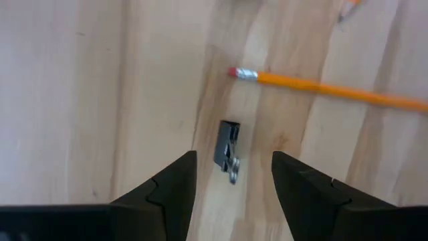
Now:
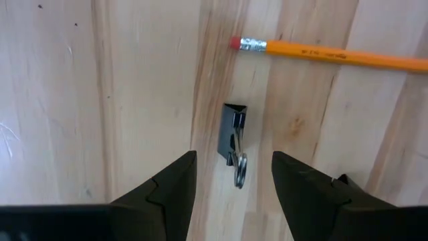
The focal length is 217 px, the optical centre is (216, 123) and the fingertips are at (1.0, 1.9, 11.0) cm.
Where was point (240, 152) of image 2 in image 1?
[234, 156]
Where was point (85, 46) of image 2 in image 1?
[112, 67]
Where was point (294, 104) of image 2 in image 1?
[279, 124]
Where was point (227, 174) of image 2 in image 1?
[220, 181]
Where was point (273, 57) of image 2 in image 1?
[263, 85]
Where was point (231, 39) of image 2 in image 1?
[230, 69]
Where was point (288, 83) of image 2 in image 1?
[274, 107]
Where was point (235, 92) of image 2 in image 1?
[230, 112]
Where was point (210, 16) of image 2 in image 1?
[213, 50]
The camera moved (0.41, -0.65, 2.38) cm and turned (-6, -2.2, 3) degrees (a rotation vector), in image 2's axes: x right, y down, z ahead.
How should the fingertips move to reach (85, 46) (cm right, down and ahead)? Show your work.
In image 1: (112, 67)
Lens distortion: small
Without the rotation = (112, 67) rotated by (6, 2.2, -3) degrees = (116, 49)
Shift in x = 116 - 85 = 31 px
Pixels from centre = 116 - 216 = -100 px
Depth = (focal length × move right - pixels from centre × move ahead) / shift = (217 × 0.41 - (-100) × 2.38) / 31 = (88.97 - (-238)) / 31 = 326.97 / 31 = 10.5 cm
Right of the camera = (x - centre x) × depth / focal length = (85 - 216) × 10.5 / 217 = -6.3 cm
Down from the camera = (y - centre y) × depth / focal length = (46 - 123) × 10.5 / 217 = -3.7 cm
Offset = (right, down, depth) - fingertips = (-6.3, -3.7, 10.5) - (1.0, 1.9, 11.0) = (-7.3, -5.6, -0.5) cm
Would closing now pinch that exact spot? no
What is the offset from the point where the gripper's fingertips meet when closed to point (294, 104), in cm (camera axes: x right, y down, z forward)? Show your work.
In image 1: (279, 124)
Lens distortion: small
Without the rotation = (279, 124) rotated by (6, 2.2, -3) degrees = (288, 97)
Shift in y = 97 - 104 = -7 px, too small to triangulate
Estimated depth ≈ 12.4 cm
Right of the camera = (x - centre x) × depth / focal length = (294 - 216) × 12.4 / 217 = 4.5 cm
Down from the camera = (y - centre y) × depth / focal length = (104 - 123) × 12.4 / 217 = -1.1 cm
Offset = (right, down, depth) - fingertips = (4.5, -1.1, 12.4) - (1.0, 1.9, 11.0) = (3.5, -3.0, 1.4) cm
Would closing now pinch that exact spot? no
